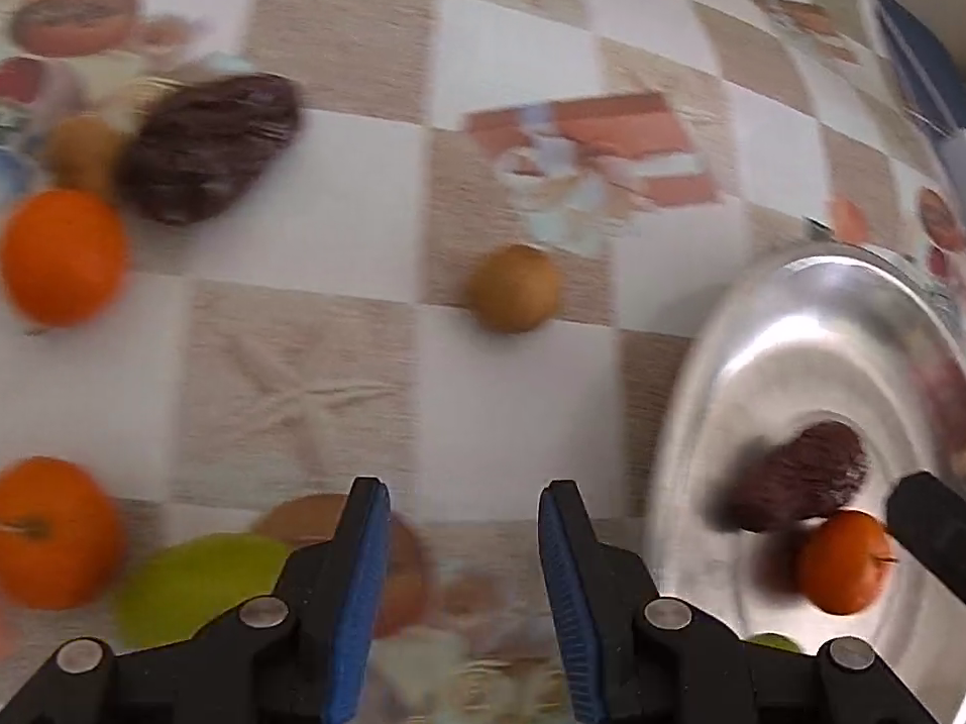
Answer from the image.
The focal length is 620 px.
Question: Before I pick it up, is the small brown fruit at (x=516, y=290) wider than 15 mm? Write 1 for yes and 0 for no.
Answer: 1

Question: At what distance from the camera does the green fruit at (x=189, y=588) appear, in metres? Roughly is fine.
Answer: about 0.11 m

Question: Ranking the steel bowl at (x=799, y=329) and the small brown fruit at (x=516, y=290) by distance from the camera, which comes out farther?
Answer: the steel bowl

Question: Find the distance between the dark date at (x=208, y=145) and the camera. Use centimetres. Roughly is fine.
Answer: about 14 cm

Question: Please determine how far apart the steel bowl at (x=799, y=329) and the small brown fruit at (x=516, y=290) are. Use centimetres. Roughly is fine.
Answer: about 13 cm

